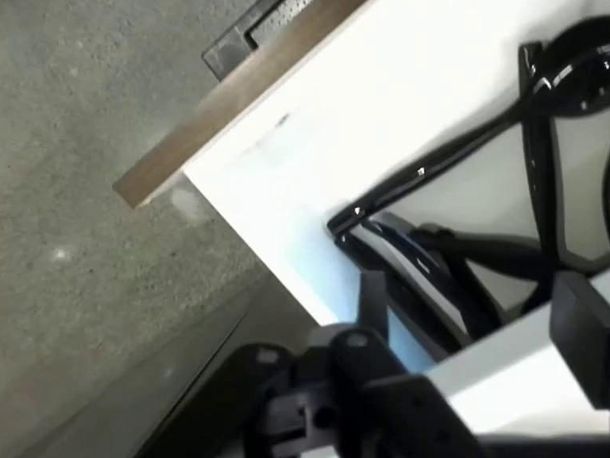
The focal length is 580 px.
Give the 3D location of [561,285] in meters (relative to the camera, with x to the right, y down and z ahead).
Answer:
(0.071, 0.016, 0.155)

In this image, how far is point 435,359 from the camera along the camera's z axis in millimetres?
456

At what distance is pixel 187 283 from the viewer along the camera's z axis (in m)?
1.454

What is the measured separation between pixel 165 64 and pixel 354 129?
903 mm

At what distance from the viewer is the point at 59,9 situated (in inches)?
50.24

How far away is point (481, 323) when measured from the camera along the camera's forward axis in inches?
17.28

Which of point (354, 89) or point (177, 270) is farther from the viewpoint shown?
point (177, 270)

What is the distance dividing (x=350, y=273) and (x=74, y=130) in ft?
3.629

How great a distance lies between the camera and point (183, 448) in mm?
93

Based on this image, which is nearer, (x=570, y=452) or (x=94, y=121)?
(x=570, y=452)

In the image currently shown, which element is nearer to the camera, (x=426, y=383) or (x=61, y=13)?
(x=426, y=383)

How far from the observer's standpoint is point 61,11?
127.7 cm

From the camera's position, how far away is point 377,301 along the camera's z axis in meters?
0.146

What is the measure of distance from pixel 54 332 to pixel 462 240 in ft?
4.800

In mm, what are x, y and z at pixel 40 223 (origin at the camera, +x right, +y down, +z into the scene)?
(-644, -14, 1514)

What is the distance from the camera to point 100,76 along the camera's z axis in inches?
51.61

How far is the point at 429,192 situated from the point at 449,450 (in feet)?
1.254
